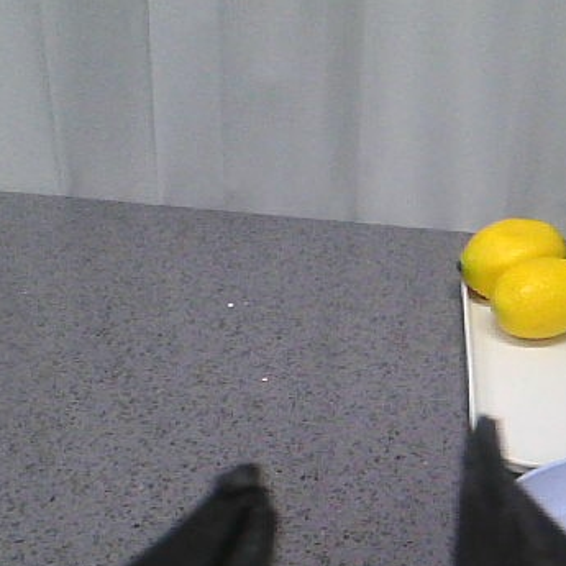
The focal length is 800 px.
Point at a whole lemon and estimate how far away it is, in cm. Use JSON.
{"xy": [506, 241], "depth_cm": 60.3}
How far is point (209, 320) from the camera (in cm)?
58.0
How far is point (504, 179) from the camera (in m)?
0.734
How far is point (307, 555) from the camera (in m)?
0.392
